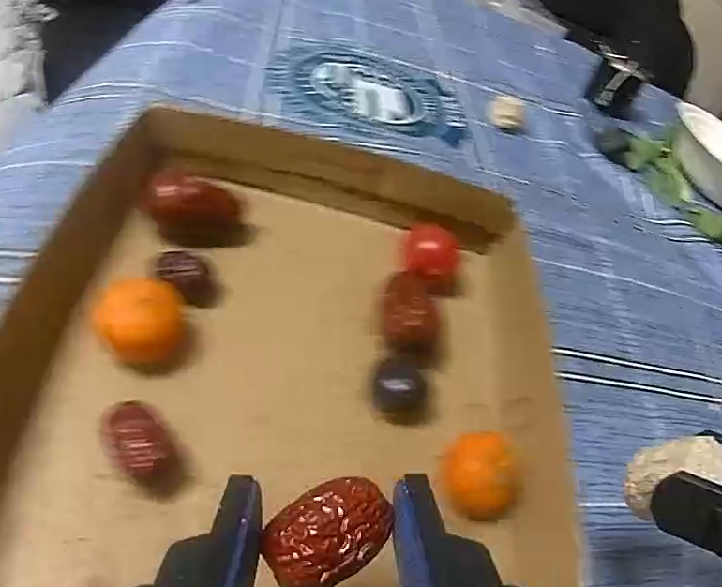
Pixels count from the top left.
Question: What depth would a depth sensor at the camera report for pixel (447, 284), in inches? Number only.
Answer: 11.4

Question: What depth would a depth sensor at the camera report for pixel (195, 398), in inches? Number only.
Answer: 8.0

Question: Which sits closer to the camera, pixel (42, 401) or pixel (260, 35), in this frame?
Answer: pixel (42, 401)

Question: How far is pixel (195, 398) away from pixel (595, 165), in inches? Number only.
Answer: 15.2

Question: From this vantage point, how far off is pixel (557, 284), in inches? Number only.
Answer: 12.8

